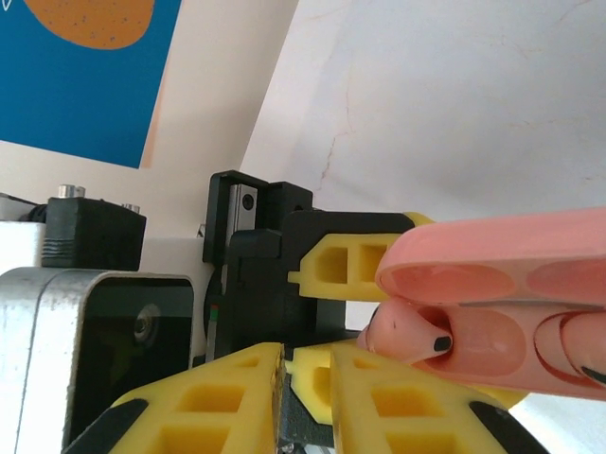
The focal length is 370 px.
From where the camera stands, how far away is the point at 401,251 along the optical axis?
0.260ft

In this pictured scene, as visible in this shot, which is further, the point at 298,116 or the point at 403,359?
the point at 298,116

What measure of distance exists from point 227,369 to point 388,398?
0.032 metres

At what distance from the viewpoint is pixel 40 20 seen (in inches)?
17.17

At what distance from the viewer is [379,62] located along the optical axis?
355 millimetres

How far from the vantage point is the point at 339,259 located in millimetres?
105

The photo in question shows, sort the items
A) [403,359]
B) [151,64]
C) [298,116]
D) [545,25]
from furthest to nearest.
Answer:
1. [151,64]
2. [298,116]
3. [545,25]
4. [403,359]

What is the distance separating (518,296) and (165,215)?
61.0 centimetres

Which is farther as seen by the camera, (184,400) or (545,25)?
(545,25)

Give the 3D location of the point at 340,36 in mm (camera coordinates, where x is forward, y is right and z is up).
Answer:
(412, 45, 211)

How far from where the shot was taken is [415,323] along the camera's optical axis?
8.8 centimetres

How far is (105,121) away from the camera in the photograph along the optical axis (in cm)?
51.5

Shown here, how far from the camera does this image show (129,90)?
51.2 cm

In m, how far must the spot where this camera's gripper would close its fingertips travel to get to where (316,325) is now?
0.024

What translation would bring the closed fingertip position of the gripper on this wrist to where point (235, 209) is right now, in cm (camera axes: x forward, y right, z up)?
(5.2, -2.7, 4.0)

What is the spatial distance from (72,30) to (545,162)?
0.529m

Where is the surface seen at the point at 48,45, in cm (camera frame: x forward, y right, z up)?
(44.9, -30.7, 22.0)

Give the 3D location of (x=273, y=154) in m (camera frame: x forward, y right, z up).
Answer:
(0.497, -0.036, 0.095)

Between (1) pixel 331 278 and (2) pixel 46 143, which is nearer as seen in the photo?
(1) pixel 331 278

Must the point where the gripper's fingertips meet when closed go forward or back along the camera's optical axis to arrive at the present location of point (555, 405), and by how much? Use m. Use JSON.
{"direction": "forward", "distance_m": 0.111}

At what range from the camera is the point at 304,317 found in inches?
4.62

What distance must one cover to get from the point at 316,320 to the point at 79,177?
533 millimetres

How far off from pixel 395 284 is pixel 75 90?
54.3cm

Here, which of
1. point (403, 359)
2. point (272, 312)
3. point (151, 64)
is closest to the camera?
point (403, 359)

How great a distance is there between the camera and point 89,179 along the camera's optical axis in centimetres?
53.8

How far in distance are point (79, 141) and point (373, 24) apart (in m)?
0.414

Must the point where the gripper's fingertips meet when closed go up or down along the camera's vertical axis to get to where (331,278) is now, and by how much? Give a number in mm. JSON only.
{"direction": "up", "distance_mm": 19}
